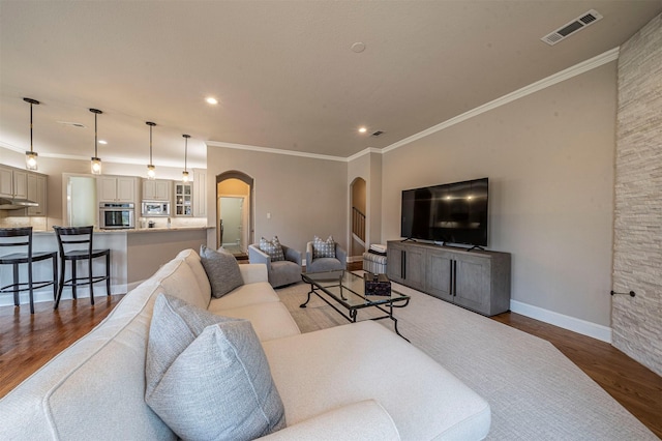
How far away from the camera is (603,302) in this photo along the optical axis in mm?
2512

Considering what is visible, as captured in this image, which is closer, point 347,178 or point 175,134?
point 175,134

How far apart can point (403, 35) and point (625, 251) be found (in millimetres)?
2785

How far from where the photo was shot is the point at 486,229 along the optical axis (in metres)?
3.28

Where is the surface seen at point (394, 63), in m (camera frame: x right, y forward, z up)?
(0.65, 2.59, 1.61)

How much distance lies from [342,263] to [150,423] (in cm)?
394

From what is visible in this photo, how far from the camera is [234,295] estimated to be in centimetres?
245

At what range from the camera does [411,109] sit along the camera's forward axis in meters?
3.68

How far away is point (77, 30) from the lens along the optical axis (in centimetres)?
214

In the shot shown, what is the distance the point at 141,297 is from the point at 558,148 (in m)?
4.01

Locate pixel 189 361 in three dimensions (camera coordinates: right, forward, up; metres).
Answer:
(-0.42, 0.74, -0.42)

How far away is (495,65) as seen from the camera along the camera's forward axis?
8.66 ft

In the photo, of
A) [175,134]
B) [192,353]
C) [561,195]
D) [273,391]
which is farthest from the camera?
[175,134]

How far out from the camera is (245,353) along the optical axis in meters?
0.82

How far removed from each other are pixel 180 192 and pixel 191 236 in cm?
311

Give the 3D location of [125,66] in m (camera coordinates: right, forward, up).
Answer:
(-2.15, 2.64, 1.61)

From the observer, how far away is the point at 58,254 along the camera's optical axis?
345 cm

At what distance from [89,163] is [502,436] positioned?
931cm

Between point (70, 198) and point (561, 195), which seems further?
point (70, 198)

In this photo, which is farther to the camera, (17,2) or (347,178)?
(347,178)

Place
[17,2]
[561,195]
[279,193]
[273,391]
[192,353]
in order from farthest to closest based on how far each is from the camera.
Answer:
[279,193], [561,195], [17,2], [273,391], [192,353]

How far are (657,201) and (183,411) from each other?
3.42m

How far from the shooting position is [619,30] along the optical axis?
2172 millimetres
